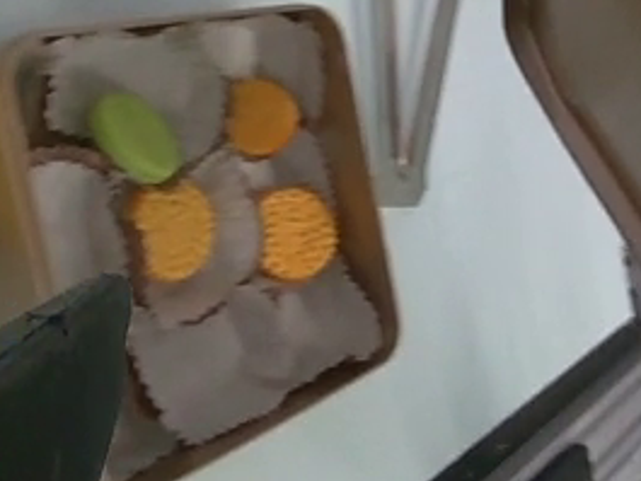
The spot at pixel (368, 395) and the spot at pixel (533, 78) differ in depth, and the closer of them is the spot at pixel (533, 78).
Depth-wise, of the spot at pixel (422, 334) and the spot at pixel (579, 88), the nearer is the spot at pixel (579, 88).
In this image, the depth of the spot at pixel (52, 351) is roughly 12.2 centimetres.
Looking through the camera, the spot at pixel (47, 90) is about 39.3 centimetres away.
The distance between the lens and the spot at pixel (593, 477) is 72.6 centimetres.
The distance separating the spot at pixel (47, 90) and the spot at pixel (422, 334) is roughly 29.0 centimetres.
